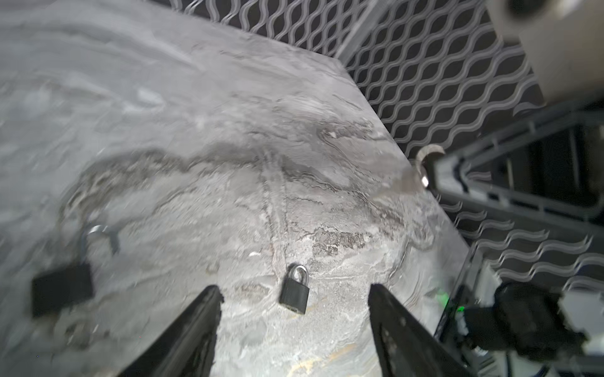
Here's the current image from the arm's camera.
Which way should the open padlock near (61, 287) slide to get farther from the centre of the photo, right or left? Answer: left
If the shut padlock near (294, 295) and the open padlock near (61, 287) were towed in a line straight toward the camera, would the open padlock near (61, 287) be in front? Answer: yes
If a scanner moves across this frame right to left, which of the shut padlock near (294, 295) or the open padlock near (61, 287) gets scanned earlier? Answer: the shut padlock
